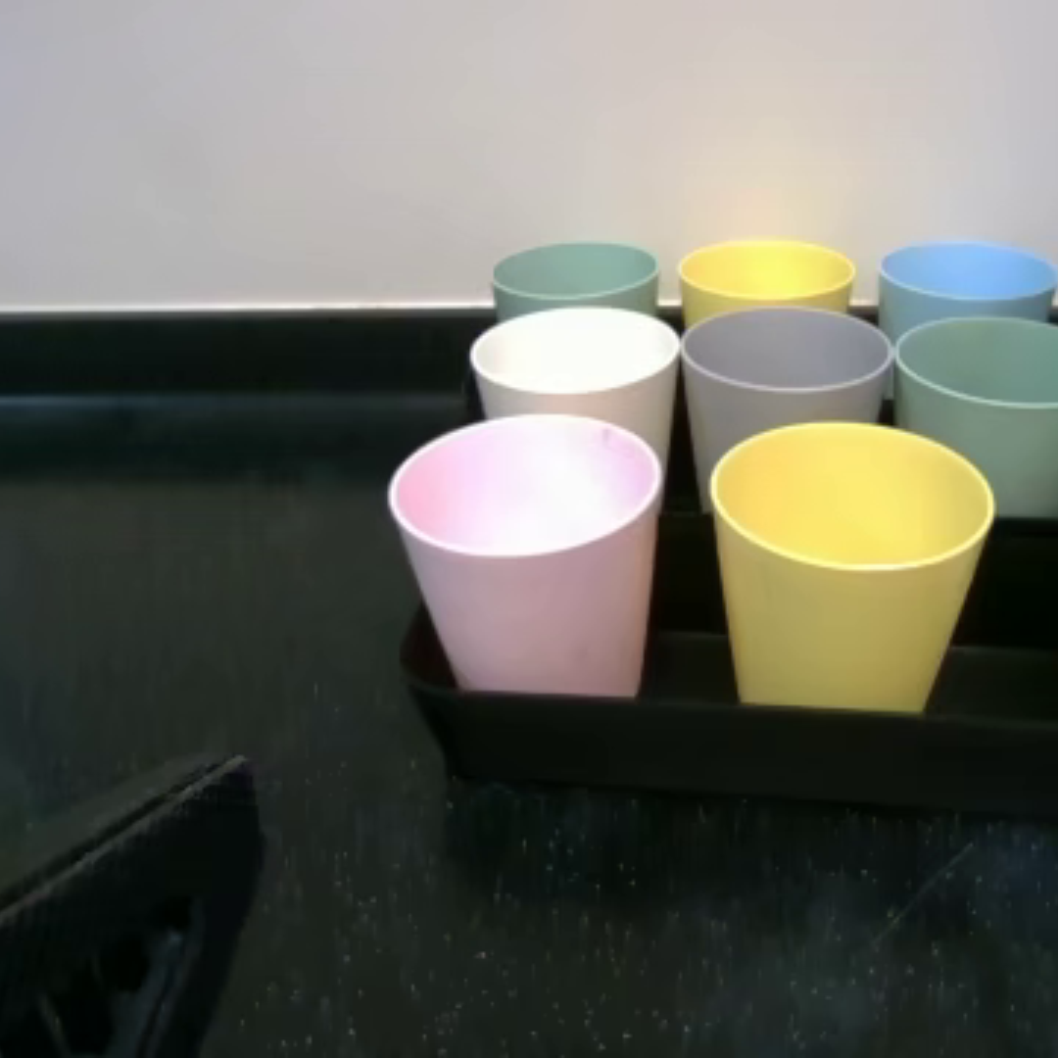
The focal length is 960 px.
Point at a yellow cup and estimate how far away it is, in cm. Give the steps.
Location: (853, 509)
Edges: (853, 424), (853, 706)
Size in the image = 706 - 424 = 282 px
Actual size ≈ 8.6 cm
Depth = focal length · actual size / size in the image = 960 · 8.6 / 282 = 29.3 cm
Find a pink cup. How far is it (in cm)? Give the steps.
Location: (521, 498)
Edges: (517, 688), (529, 415)
Size in the image = √((529 - 517)² + (688 - 415)²) = 273 px
Actual size ≈ 8.4 cm
Depth = focal length · actual size / size in the image = 960 · 8.4 / 273 = 29.5 cm
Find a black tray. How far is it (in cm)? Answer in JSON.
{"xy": [1006, 750], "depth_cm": 26.6}
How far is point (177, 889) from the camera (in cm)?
8.3
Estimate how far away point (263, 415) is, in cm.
52.3
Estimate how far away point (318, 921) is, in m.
0.255
